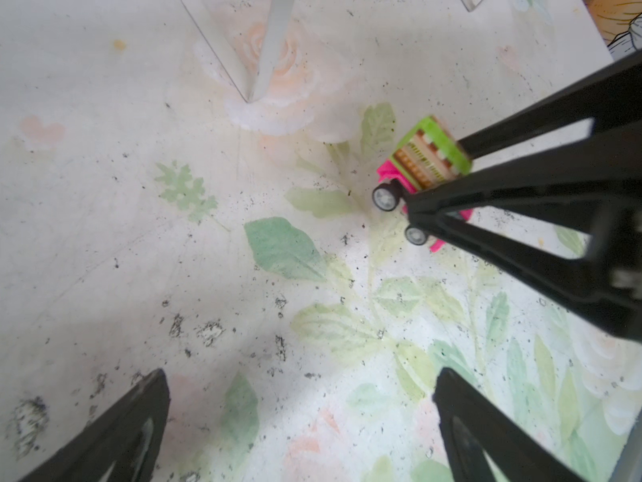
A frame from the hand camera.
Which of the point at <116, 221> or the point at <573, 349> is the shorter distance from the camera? point at <116, 221>
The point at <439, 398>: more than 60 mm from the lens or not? yes
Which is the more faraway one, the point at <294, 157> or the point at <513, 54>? point at <513, 54>
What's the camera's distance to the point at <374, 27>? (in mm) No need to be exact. 225
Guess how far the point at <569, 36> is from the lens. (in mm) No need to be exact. 390
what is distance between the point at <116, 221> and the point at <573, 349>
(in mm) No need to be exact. 347
